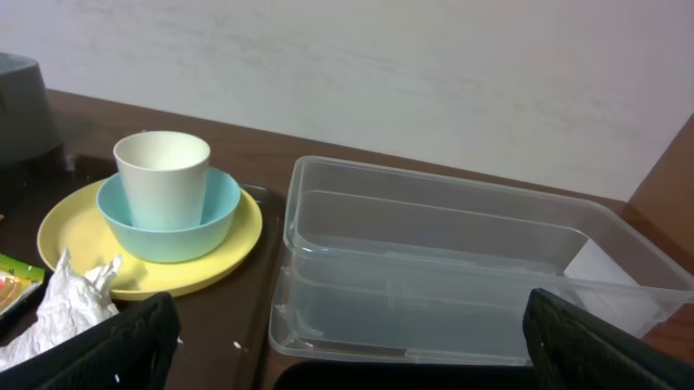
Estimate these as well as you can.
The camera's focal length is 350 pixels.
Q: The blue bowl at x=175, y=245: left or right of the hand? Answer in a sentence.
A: I'm going with left.
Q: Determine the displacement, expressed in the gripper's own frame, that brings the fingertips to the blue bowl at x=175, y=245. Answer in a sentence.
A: It's 143 mm left, 91 mm down and 178 mm forward.
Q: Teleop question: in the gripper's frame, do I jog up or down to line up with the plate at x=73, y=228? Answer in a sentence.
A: To aim directly at the plate at x=73, y=228, the end effector must shift, in its own frame, down.
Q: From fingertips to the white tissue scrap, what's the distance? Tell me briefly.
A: 215 mm.
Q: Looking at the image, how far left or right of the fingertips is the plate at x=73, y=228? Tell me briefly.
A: For the plate: 247 mm left.
